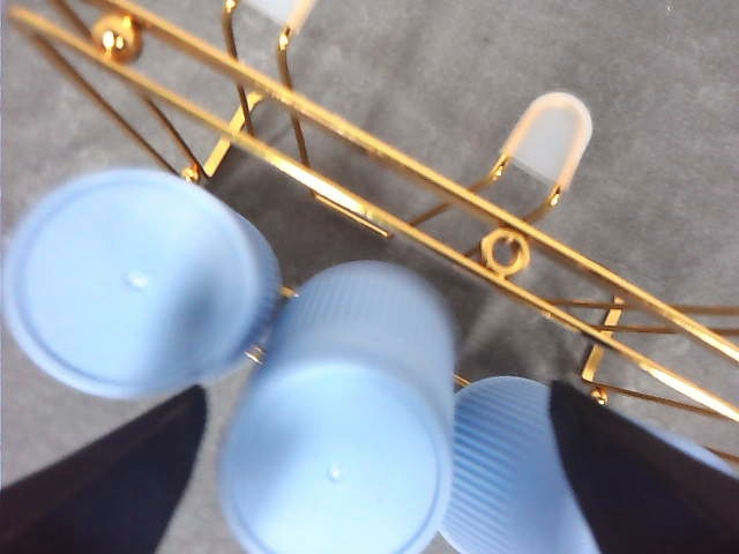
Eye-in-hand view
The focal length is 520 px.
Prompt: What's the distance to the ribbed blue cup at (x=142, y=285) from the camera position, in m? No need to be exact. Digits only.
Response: 0.13

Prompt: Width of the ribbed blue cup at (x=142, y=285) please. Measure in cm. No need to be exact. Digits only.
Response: 6

